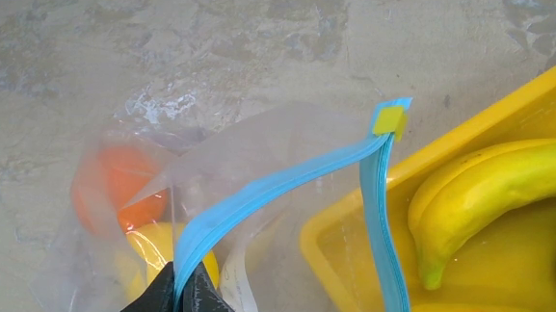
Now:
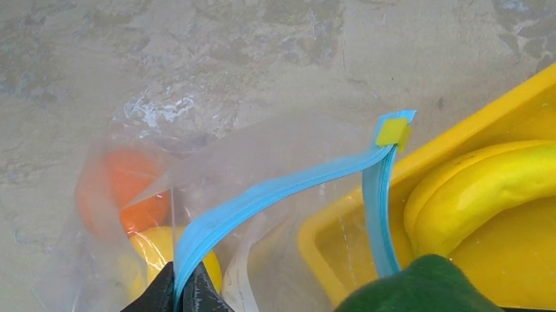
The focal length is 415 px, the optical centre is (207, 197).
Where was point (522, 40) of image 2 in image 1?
[532, 37]
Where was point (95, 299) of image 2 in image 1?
[96, 297]
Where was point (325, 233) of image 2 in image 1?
[326, 233]
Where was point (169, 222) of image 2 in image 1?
[167, 221]
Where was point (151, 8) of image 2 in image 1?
[153, 3]
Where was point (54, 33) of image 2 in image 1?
[55, 28]
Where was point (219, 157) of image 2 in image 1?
[221, 155]
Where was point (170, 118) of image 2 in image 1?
[171, 116]
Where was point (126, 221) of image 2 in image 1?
[124, 220]
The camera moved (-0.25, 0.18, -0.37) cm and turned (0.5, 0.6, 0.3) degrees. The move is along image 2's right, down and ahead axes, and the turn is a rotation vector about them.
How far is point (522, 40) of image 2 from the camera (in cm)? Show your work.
Same point in image 1: (532, 37)
Lens distortion: small
With the camera's turn undone = (532, 37) rotated by (-0.5, -0.6, -0.3) degrees = (523, 41)
Parallax in x = 523 − 522 = 1 px, too small to triangulate
Estimated depth ≈ 34.0 cm
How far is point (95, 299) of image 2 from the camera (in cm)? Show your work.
Same point in image 1: (96, 297)
Lens distortion: small
With the camera's turn undone = (96, 297) rotated by (-0.5, -0.6, -0.3) degrees = (92, 302)
Parallax in x = 92 − 95 = -3 px, too small to triangulate
Estimated depth ≈ 36.1 cm
